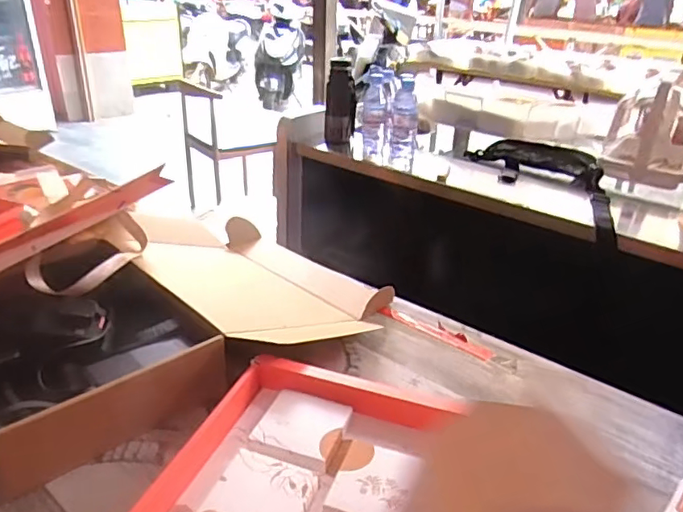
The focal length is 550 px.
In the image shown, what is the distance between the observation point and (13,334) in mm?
692

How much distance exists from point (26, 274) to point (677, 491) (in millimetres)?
831

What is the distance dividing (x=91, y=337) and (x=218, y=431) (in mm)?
238

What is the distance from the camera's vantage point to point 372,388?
2.044 ft

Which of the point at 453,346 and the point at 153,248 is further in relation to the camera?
the point at 153,248

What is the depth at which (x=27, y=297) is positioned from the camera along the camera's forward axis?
728 mm

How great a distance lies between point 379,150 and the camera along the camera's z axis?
1368 mm

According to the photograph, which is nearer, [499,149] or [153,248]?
[153,248]

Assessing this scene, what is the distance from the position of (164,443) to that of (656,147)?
132.2 cm

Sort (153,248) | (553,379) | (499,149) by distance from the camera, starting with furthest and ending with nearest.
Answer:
(499,149), (153,248), (553,379)

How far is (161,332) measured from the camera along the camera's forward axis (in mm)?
719

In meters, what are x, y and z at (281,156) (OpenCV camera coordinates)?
(-0.159, -0.263, 1.462)

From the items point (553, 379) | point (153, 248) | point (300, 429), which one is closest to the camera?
point (300, 429)

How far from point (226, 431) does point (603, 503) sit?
465 mm

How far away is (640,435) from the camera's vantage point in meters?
0.659

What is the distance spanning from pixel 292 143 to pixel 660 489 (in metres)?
1.128

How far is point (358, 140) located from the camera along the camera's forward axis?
1.464 meters

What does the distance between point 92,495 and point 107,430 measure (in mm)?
68

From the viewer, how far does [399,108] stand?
1.320 m

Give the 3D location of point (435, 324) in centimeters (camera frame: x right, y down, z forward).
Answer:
(14.7, 10.7, 86.7)

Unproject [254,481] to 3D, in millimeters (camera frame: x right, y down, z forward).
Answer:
(-81, 211, 518)

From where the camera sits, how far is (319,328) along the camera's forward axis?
0.768 m

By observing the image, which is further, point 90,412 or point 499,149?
point 499,149
